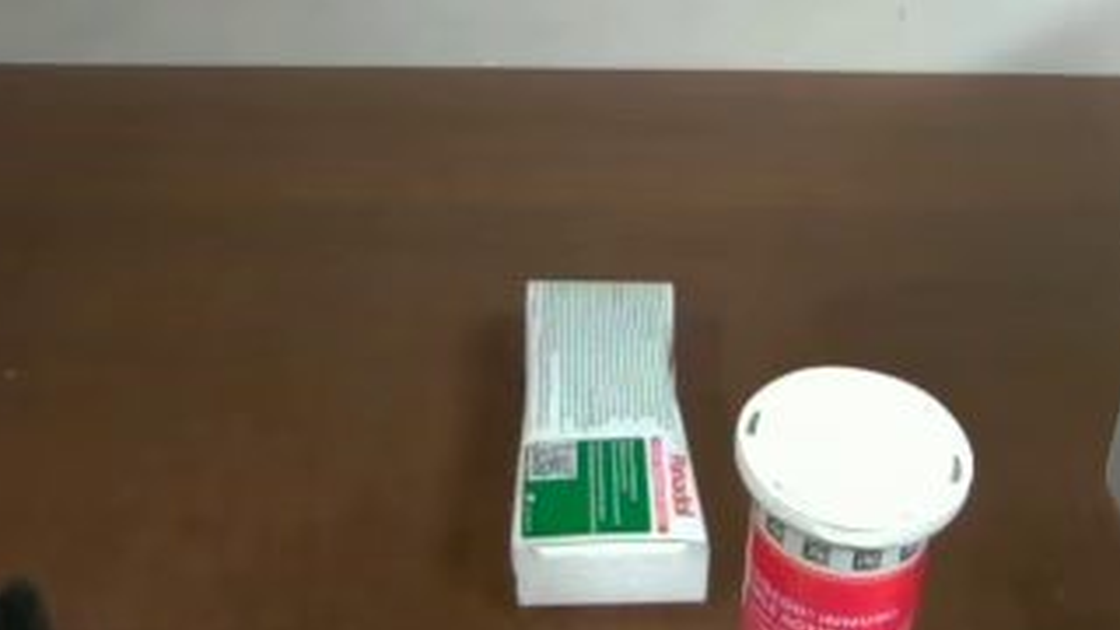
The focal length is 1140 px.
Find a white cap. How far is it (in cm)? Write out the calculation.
Location: (852, 446)
Opposite edges: (740, 458), (971, 458)
Span in the image = 971 - 740 = 231 px
Physical span ≈ 3.3 cm
Depth = focal length * physical span / span in the image = 1140 * 3.3 / 231 = 16.3 cm
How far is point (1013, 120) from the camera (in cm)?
57.2
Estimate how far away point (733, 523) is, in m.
0.336
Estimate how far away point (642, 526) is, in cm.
29.6
